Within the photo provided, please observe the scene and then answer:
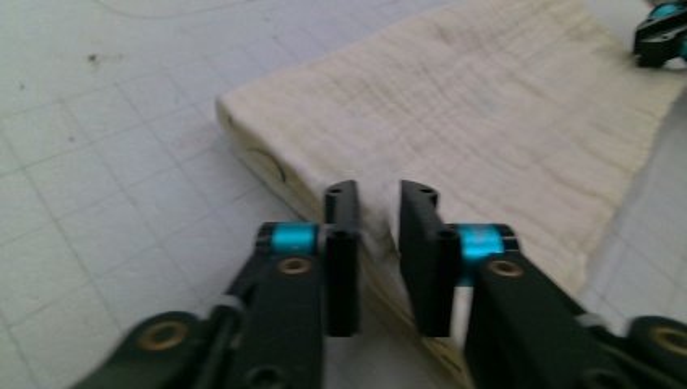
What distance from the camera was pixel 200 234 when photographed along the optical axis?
11.4cm

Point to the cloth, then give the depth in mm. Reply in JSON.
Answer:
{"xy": [486, 114], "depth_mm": 182}

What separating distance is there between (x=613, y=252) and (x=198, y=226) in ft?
0.567

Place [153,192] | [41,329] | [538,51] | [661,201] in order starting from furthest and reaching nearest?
1. [538,51]
2. [661,201]
3. [153,192]
4. [41,329]

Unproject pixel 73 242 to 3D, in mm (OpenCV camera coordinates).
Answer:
(-79, 15, 103)

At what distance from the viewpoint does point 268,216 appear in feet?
0.380

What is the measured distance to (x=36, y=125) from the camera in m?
0.120

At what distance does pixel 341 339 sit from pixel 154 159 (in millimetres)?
89

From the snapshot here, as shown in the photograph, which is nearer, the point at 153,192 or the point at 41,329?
the point at 41,329

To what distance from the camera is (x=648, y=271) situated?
15.3cm

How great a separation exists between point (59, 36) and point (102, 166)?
72mm

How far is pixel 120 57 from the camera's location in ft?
0.483

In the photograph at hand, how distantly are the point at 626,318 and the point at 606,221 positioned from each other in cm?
4.7

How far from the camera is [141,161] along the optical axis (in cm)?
12.3

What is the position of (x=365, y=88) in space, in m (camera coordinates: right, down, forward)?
(0.011, -0.049, 0.164)

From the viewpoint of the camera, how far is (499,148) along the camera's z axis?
0.170 meters

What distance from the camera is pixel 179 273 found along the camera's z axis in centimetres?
10.5

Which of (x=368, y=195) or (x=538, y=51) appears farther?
(x=538, y=51)
